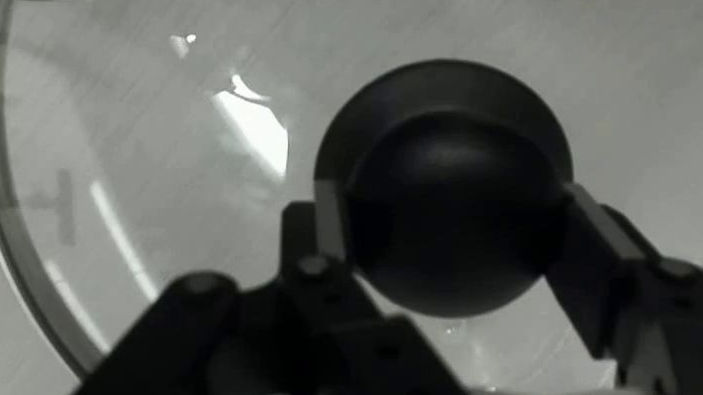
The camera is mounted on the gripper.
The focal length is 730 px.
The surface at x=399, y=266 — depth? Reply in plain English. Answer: That's 15.2 centimeters.
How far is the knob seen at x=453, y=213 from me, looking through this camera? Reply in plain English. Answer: It's roughly 14.7 centimeters from the lens.
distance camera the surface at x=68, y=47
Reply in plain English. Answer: It's about 36.9 centimeters away.
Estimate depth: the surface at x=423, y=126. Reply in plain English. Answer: The depth is 14.6 centimeters.
